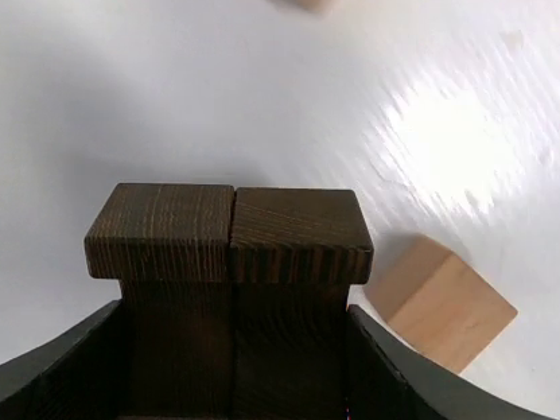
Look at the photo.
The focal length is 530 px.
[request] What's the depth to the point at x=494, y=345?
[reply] Close to 19.5 cm.
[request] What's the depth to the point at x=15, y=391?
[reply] Close to 8.1 cm.
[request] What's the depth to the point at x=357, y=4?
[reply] Close to 17.8 cm.
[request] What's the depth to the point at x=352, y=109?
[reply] Close to 18.1 cm.
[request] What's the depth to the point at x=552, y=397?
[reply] Close to 19.9 cm.
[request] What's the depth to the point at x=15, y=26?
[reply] Close to 17.0 cm.
